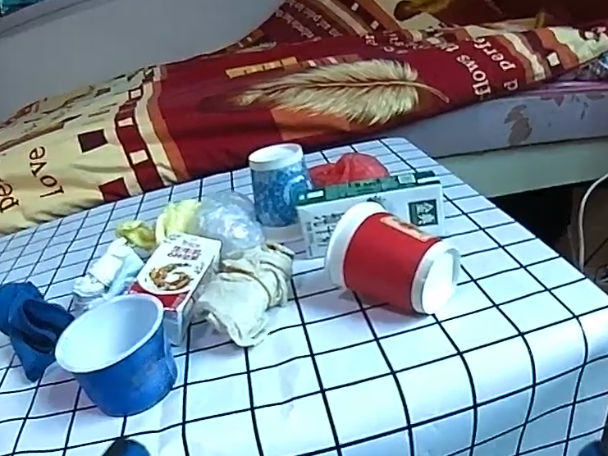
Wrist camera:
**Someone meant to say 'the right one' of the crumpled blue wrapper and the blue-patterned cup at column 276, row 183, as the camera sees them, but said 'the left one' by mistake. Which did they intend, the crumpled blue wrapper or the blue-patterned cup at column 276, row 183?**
the blue-patterned cup

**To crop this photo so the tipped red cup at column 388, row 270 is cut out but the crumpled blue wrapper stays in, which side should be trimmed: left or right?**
right

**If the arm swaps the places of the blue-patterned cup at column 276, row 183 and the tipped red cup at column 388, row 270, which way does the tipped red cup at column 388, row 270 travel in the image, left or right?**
left

